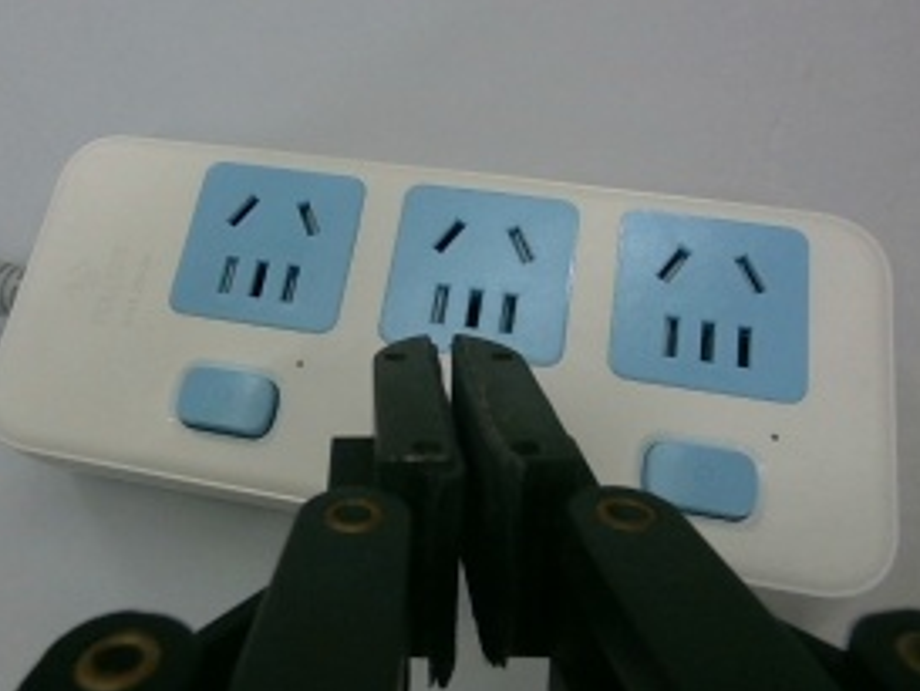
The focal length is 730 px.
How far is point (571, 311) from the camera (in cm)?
13.5
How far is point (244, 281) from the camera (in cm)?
14.3
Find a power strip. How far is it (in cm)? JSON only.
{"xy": [237, 264], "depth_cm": 14.5}
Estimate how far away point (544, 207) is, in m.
0.14
